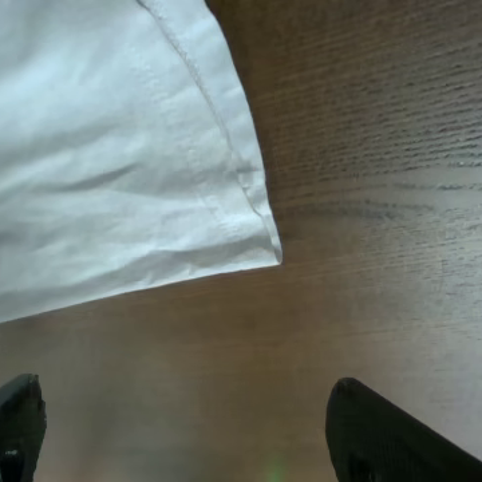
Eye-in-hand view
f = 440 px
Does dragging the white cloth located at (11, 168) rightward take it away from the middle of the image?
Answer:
no
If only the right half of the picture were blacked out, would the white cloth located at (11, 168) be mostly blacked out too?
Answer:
no
